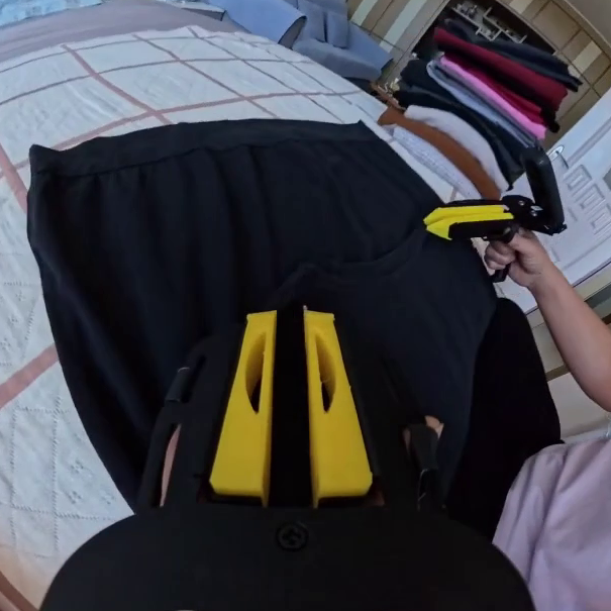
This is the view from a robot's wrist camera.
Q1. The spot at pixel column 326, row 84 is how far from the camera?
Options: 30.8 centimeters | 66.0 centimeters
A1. 66.0 centimeters

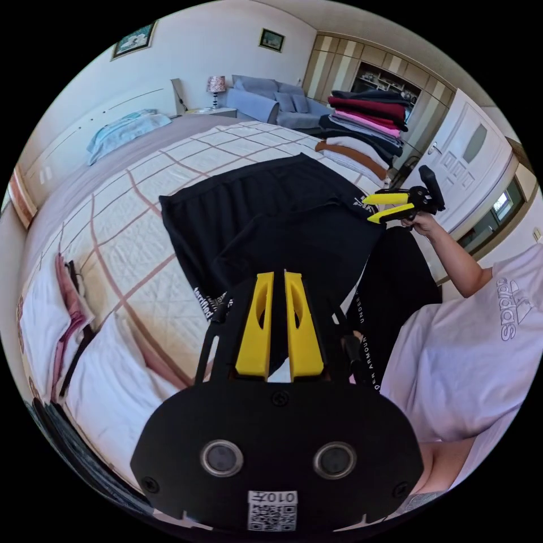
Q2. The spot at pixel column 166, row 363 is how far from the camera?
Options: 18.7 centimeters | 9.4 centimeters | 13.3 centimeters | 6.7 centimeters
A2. 18.7 centimeters

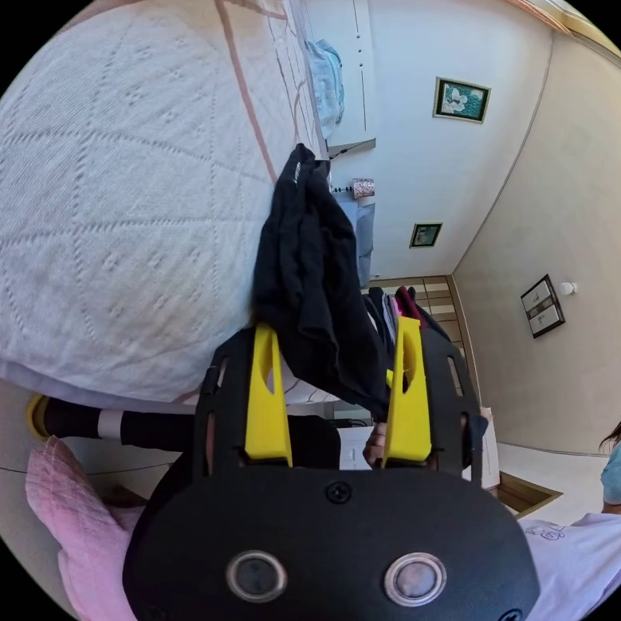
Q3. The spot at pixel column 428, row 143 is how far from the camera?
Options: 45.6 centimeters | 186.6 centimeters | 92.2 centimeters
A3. 186.6 centimeters

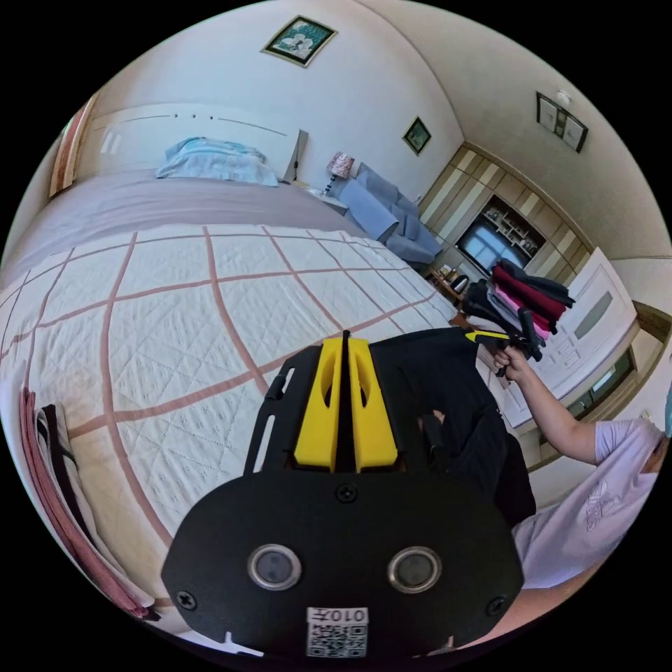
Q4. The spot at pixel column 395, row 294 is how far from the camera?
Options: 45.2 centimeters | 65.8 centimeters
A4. 65.8 centimeters

